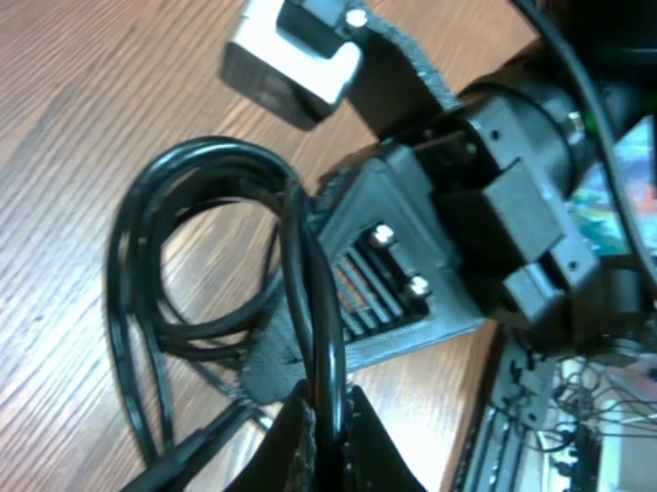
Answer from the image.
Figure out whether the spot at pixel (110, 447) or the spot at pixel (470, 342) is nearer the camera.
the spot at pixel (110, 447)
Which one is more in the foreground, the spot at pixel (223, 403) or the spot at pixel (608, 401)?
the spot at pixel (223, 403)
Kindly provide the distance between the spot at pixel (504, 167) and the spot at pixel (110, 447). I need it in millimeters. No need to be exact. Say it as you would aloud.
three hundred thirty-four millimetres
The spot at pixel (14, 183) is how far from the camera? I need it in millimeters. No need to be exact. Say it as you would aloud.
three hundred fifty-four millimetres
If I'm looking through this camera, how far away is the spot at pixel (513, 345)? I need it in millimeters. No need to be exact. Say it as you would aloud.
four hundred fifty-three millimetres
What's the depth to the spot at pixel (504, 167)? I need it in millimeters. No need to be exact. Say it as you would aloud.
one hundred twenty-five millimetres
